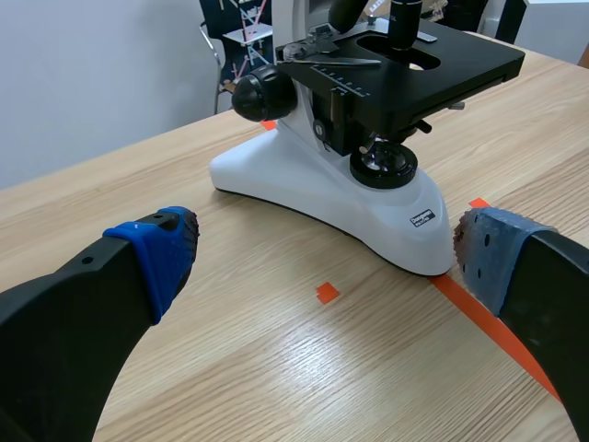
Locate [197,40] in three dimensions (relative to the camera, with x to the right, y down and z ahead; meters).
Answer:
(-0.408, -0.760, 1.463)

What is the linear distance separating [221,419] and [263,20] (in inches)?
53.59

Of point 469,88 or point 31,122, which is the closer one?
point 469,88

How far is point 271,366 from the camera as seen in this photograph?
0.997 feet

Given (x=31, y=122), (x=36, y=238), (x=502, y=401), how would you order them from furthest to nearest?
(x=31, y=122) → (x=36, y=238) → (x=502, y=401)

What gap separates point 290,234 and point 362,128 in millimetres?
141

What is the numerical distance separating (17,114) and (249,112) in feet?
4.129

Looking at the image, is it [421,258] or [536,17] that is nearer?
[421,258]

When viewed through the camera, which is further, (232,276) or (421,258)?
(232,276)

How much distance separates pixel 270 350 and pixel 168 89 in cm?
142.3

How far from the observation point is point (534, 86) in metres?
0.602

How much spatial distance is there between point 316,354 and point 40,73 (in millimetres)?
1378

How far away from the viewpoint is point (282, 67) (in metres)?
0.295

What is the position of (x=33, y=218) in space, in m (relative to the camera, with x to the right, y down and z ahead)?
(-0.335, -0.011, 0.454)

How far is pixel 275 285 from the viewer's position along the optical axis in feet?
1.178

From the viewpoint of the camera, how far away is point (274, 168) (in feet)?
1.313

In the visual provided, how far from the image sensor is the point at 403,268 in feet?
1.129

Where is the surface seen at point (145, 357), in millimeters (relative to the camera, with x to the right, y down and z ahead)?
(-133, 115, 316)

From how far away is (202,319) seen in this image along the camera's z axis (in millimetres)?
339

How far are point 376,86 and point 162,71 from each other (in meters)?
1.416

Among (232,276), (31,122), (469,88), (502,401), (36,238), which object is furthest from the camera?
(31,122)

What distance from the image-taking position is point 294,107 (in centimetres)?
37.6

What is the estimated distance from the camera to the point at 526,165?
1.516 feet
